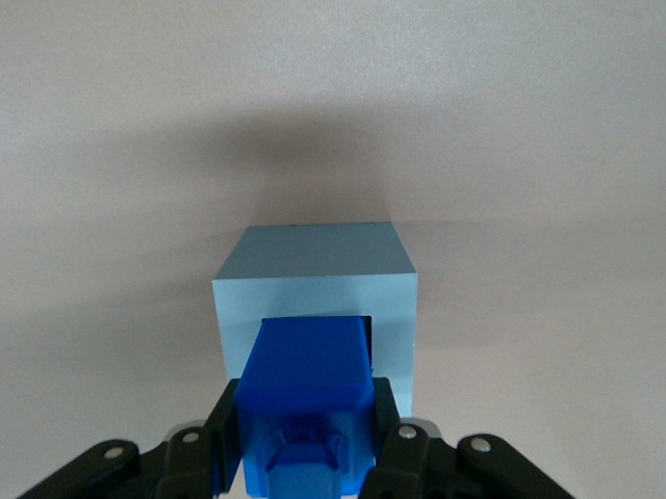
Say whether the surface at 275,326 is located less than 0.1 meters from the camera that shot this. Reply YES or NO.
NO

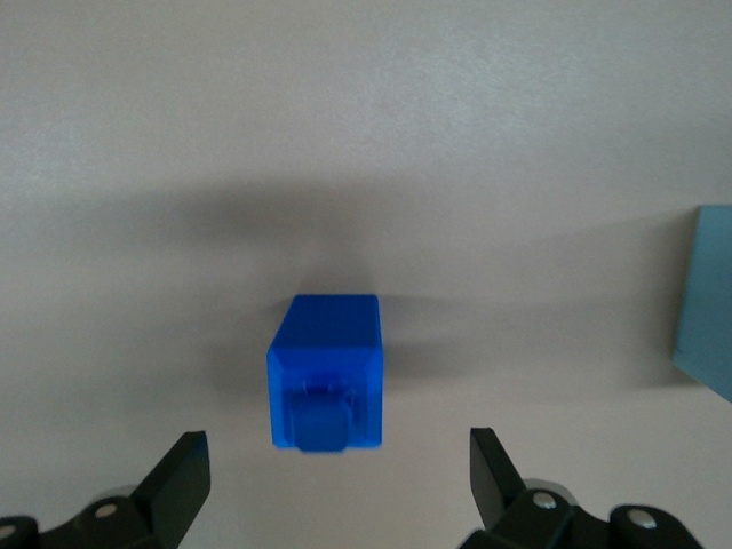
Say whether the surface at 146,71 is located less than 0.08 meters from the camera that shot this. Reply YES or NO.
NO

